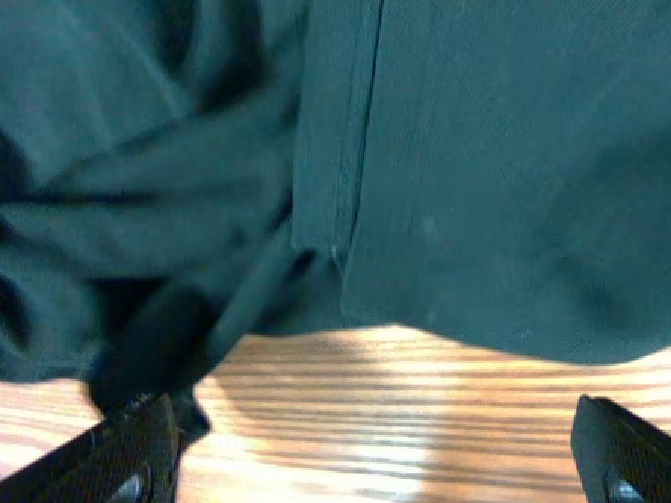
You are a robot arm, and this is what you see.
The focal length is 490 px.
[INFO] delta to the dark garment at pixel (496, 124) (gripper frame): Right 3 cm / up 4 cm / forward 7 cm
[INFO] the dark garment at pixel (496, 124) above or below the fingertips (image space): Above
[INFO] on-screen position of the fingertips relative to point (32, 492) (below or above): Above
